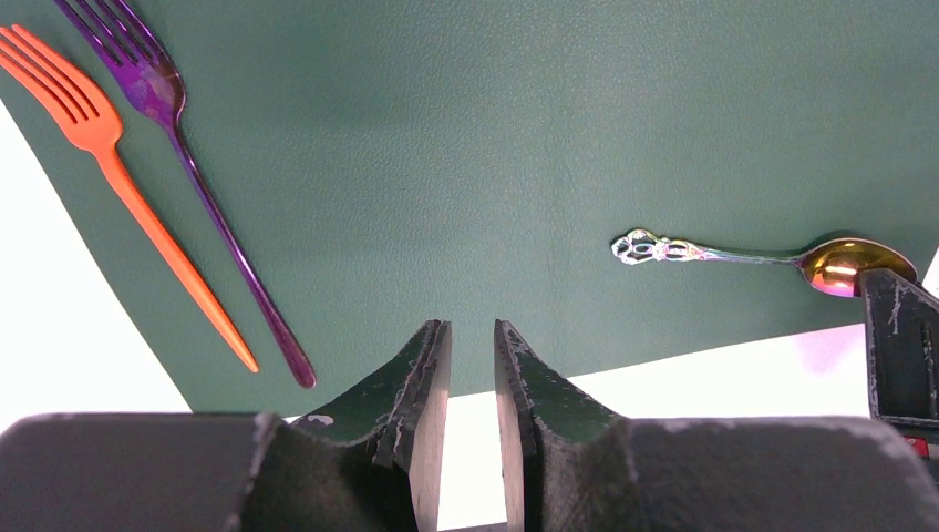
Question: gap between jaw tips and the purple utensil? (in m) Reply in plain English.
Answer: roughly 0.138 m

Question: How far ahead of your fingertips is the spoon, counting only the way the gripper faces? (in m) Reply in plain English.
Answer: Approximately 0.067 m.

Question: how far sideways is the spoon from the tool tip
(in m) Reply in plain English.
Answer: Roughly 0.169 m to the right.

